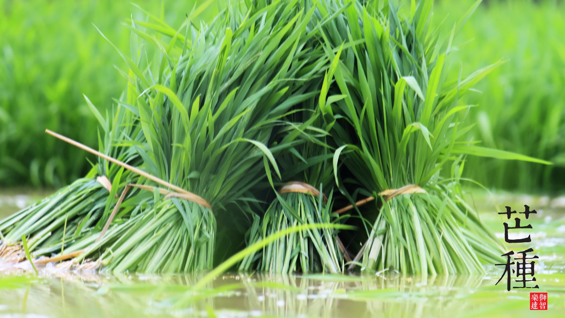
Q1. I'd like the distance from the camera to the straw tie at pixel (388, 195).
A) 168.3 centimeters
B) 103.4 centimeters
A1. B

